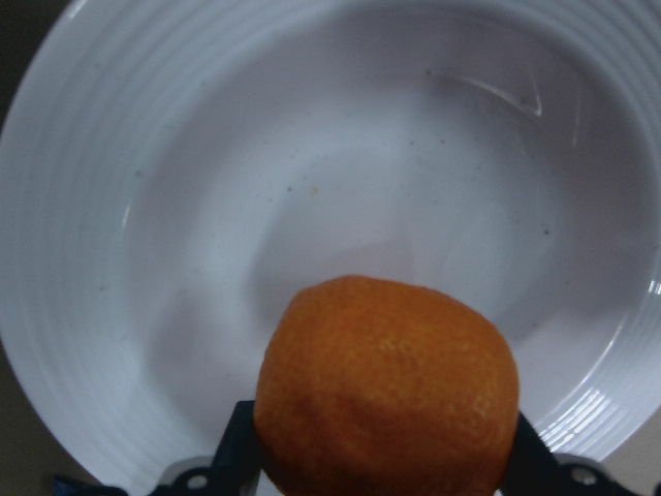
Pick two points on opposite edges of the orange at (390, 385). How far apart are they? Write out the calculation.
Physical span ≈ 7.2 cm
Endpoints: (257, 385), (517, 385)
Apparent span = 517 − 257 = 260 px
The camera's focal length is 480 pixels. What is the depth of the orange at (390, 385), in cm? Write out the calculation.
Depth = focal length × physical span / apparent span = 480 × 7.2 / 260 = 13.3 cm
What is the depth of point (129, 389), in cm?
14.4
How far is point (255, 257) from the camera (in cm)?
16.1
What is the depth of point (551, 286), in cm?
17.6
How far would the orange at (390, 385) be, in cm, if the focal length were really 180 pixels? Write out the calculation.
Depth = focal length × physical span / apparent span = 180 × 7.2 / 260 = 5.0 cm
